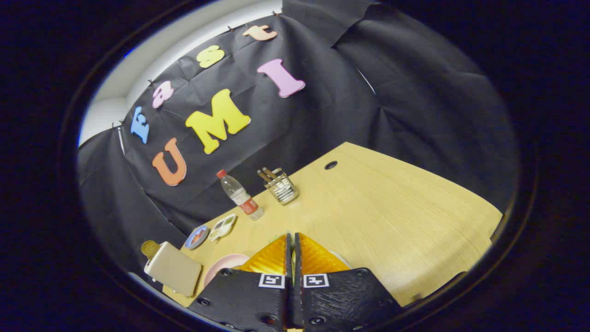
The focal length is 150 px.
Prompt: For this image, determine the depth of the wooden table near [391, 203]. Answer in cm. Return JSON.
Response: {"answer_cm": 25.6}

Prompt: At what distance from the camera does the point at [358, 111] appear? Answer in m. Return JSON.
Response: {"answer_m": 0.776}

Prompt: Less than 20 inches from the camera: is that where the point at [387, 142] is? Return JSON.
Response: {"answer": false}

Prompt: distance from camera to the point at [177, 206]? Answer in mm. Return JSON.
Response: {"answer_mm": 766}

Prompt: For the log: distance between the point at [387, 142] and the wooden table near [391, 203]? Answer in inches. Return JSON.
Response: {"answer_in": 29.4}

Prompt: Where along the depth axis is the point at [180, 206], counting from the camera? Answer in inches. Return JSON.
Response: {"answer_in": 30.5}

